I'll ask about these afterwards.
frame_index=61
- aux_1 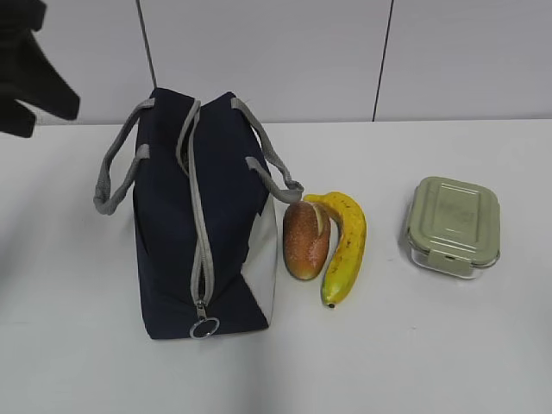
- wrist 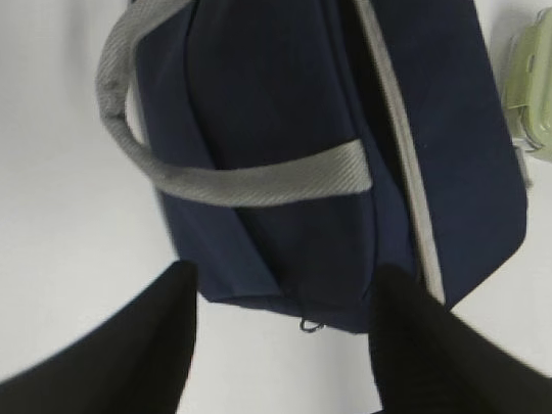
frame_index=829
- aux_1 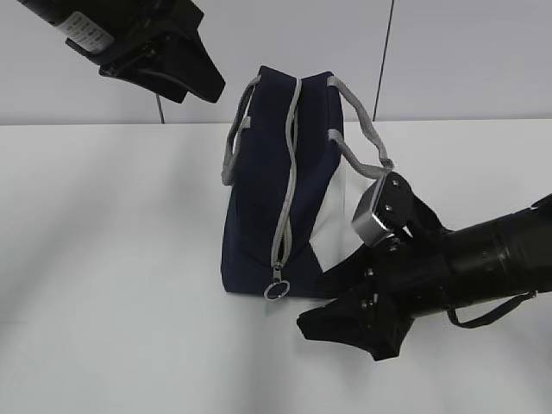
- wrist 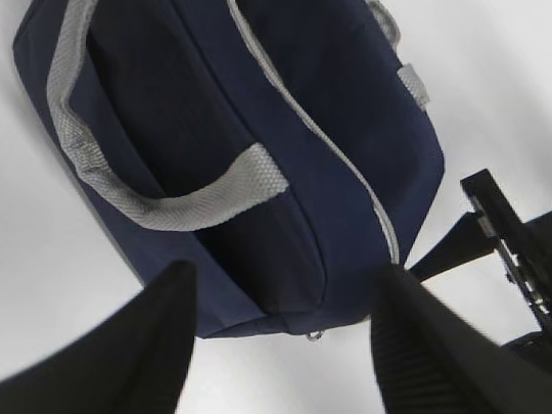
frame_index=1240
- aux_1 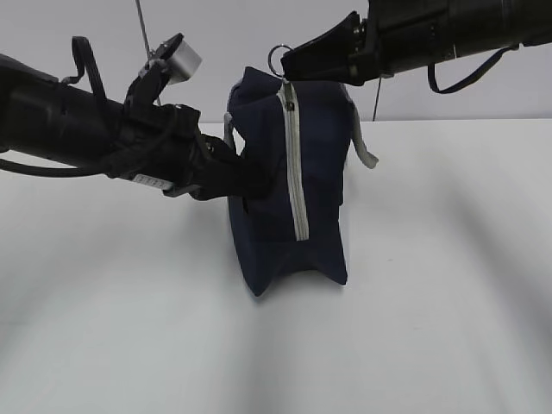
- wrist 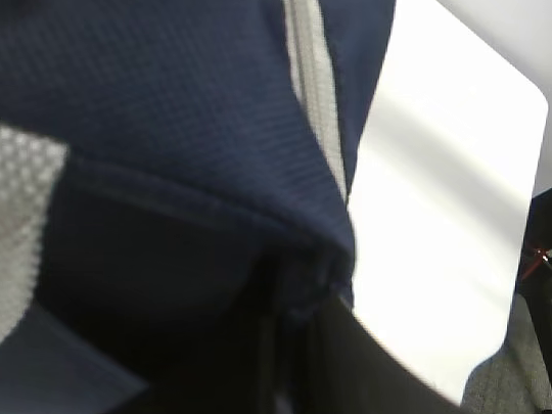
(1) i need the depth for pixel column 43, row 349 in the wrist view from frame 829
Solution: 0.352 m
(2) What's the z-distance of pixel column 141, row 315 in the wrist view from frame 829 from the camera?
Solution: 0.090 m
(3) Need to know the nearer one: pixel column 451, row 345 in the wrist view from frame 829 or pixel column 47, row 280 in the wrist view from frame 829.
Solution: pixel column 451, row 345 in the wrist view from frame 829
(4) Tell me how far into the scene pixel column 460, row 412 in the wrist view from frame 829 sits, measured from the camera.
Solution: 0.072 m
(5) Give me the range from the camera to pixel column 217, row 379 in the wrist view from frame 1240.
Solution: 0.070 m
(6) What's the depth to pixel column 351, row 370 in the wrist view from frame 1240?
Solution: 0.074 m
